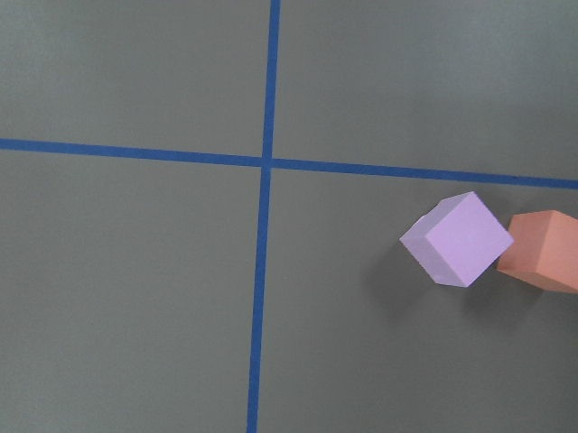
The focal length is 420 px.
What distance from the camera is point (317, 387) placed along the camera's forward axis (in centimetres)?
42.4

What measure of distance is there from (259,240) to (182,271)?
0.269ft

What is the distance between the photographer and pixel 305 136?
0.441 m

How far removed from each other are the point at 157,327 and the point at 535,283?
0.392 meters

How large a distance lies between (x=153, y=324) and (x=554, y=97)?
507 mm

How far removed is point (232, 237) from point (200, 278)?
0.167 feet

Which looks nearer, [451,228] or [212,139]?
[451,228]

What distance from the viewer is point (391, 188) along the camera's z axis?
1.473ft

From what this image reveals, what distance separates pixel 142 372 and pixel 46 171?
215 mm

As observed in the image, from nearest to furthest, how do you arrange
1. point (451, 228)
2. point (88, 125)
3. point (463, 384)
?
point (451, 228), point (88, 125), point (463, 384)

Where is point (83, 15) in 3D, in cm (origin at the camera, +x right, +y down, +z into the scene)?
(-20.7, -20.5, 42.2)

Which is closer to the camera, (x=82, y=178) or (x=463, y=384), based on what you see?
(x=82, y=178)

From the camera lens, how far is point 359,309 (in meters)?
0.435

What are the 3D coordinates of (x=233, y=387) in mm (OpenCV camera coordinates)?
(-55, 167, 413)

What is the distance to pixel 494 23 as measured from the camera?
1.574ft

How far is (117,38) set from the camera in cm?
42.4

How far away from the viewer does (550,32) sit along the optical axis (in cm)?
48.8

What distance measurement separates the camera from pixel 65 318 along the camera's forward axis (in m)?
0.398

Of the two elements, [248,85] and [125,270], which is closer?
[125,270]

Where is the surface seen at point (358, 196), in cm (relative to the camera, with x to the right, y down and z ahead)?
(7.3, -2.3, 44.4)

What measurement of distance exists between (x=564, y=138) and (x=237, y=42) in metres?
0.384

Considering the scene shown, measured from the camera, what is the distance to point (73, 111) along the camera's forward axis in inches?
16.27

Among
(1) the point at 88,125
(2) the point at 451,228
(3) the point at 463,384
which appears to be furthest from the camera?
(3) the point at 463,384
